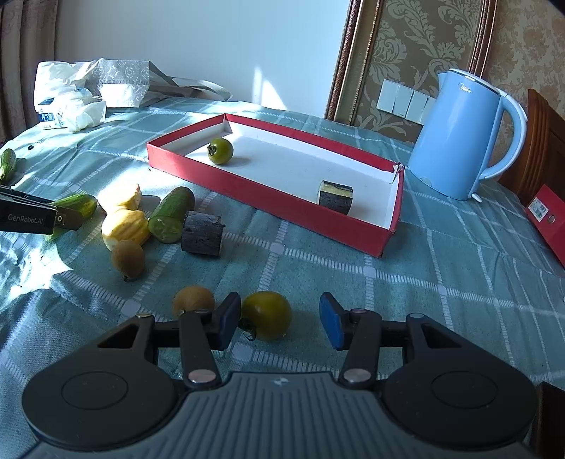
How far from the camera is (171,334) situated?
0.08 m

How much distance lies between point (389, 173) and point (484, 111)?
22.7cm

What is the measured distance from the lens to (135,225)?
8.27 inches

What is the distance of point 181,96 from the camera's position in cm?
67.3

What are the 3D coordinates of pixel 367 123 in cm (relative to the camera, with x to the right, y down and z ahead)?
(24.3, -31.4, 66.6)

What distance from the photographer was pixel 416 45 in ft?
1.62

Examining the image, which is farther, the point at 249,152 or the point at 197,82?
the point at 197,82

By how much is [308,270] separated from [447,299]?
15.2 cm

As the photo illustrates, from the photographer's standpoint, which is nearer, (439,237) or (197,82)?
(439,237)

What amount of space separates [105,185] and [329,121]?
0.53m

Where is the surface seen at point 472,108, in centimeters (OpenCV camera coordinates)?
(32.9, -21.8, 32.5)

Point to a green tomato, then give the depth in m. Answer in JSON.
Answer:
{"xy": [267, 315], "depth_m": 0.158}

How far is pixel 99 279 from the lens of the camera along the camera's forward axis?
0.598 feet

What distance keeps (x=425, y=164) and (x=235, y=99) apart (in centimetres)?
62.7

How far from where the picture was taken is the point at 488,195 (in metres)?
0.48

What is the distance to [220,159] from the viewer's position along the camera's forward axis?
0.33 m

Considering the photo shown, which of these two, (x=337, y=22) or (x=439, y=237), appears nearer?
(x=439, y=237)

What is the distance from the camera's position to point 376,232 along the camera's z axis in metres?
0.23
